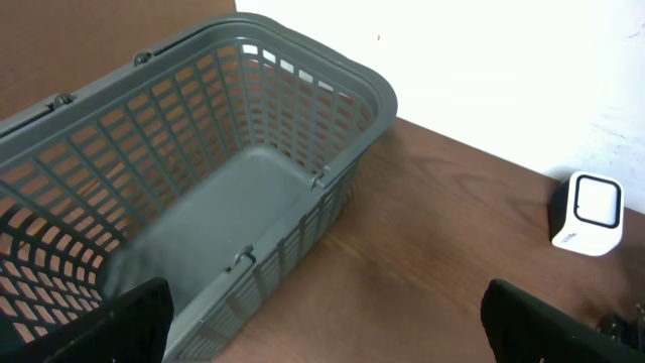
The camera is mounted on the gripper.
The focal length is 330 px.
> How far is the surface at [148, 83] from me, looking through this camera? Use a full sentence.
In camera coordinates, the surface at [148, 83] has a depth of 16.0 inches.
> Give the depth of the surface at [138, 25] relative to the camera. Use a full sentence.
The distance from the camera to the surface at [138, 25] is 22.3 inches.
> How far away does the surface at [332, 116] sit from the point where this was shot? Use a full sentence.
From the viewpoint of this photo, the surface at [332, 116] is 18.4 inches away.
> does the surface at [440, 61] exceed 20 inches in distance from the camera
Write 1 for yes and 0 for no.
1
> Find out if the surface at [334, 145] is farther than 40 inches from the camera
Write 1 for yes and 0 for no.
0
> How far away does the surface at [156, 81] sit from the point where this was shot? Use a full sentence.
The camera depth at the surface at [156, 81] is 16.3 inches.
